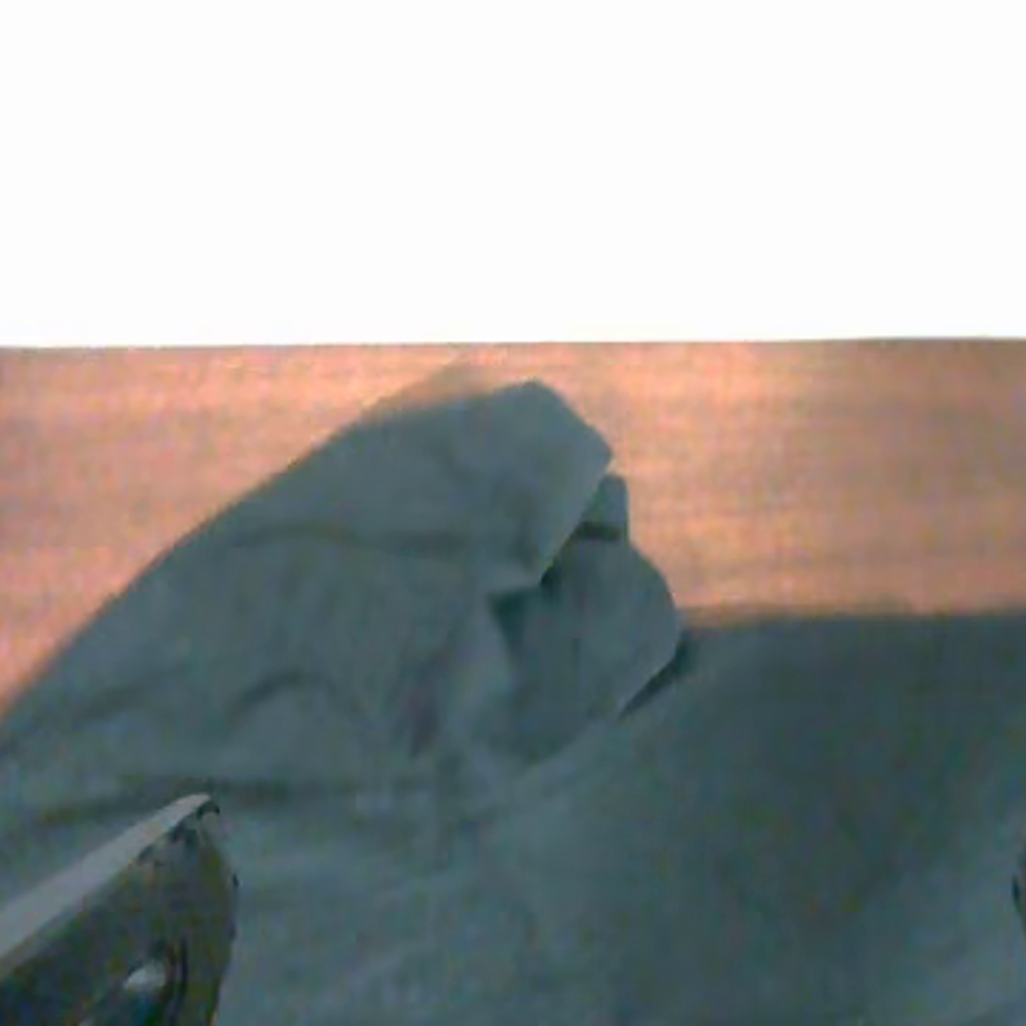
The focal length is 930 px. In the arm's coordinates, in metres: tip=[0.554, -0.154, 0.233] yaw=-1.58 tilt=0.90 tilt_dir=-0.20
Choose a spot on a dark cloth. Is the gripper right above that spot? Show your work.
Dark cloth: pixel (594, 813)
Going straight down, the gripper lands at: (460, 902)
Offset right in the image ≈ 0.045 m
Offset up in the image ≈ 0.030 m
Image right, in the arm's axes = (cos(yaw), sin(yaw)) = (cos(-1.58), sin(-1.58)) = (-0.009, -1.000)
Image up, in the arm's axes = (-sin(yaw), cos(yaw)) = (1.000, -0.009)
Move = offset right × image right + offset up × image up = 0.045 × (-0.009, -1.000) + 0.030 × (1.000, -0.009) = (0.030, -0.045) m
Target = tip + move = (0.554, -0.154) + (0.030, -0.045) = (0.584, -0.199) m
Length of the move = √(0.030² + (-0.045)²) = 0.054 m
Lined up (within 0.02 m)? 0.054 ≥ 0.02, so no
